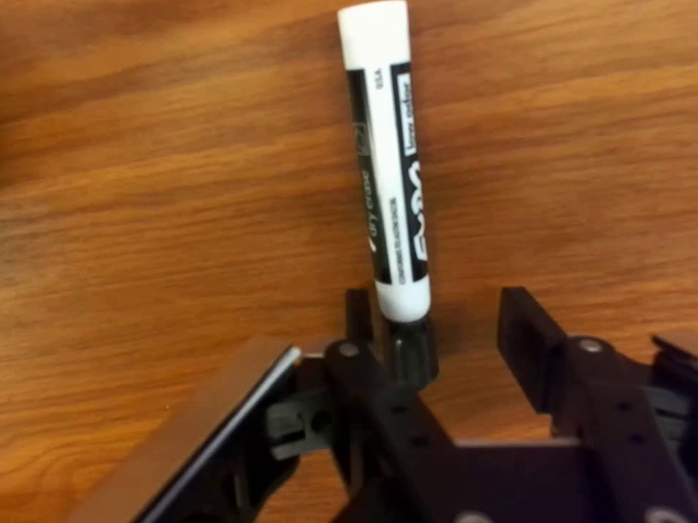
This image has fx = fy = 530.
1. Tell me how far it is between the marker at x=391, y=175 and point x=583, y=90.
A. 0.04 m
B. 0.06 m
B.
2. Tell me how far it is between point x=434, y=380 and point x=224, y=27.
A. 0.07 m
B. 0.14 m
B.
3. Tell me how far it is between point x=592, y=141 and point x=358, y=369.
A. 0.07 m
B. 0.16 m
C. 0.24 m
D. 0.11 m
D.
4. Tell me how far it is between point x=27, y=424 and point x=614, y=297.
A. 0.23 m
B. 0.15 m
A.
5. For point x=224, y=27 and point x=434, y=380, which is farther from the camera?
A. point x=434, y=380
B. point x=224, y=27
A.
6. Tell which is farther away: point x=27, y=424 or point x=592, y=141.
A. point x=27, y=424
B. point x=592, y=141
A.
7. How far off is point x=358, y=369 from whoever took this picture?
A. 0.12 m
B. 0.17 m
A.
